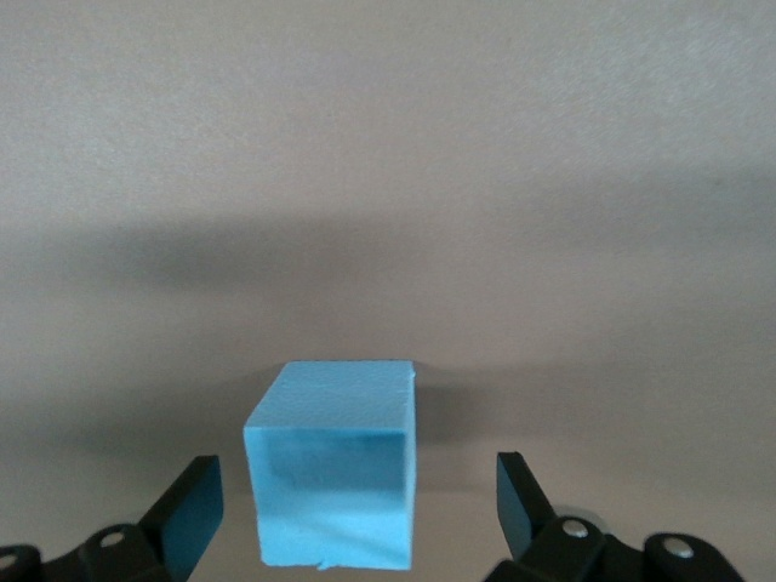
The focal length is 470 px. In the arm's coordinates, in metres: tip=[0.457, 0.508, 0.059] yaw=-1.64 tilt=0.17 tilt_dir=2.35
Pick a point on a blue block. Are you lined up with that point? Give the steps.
Blue block: pixel (335, 478)
Going straight down, the gripper lands at: (360, 463)
Offset right in the image: about -0.008 m
Offset up in the image: about -0.003 m
Image right, in the arm's axes = (cos(yaw), sin(yaw)) = (cos(-1.64), sin(-1.64)) = (-0.069, -0.998)
Image up, in the arm's axes = (-sin(yaw), cos(yaw)) = (0.998, -0.069)
Move = offset right * image right + offset up * image up = -0.008 * (-0.069, -0.998) + (-0.003) * (0.998, -0.069) = (-0.002, 0.008) m
Target = tip + move = (0.457, 0.508) + (-0.002, 0.008) = (0.455, 0.516) m
Distance to move = sqrt((-0.002)^2 + 0.008^2) = 0.008 m
Lined up (within 0.02 m)? 0.008 < 0.02, so yes
